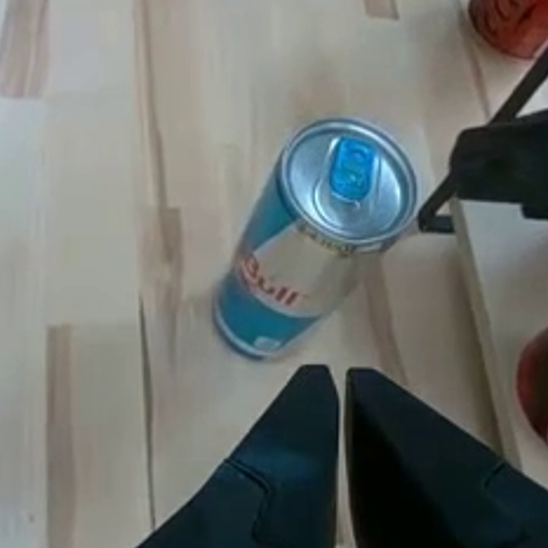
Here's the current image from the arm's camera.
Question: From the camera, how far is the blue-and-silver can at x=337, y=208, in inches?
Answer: Seen from the camera, the blue-and-silver can at x=337, y=208 lies at a depth of 10.5 inches.

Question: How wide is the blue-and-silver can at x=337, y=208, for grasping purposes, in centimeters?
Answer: The span of the blue-and-silver can at x=337, y=208 from edge to edge is 4.7 centimeters.

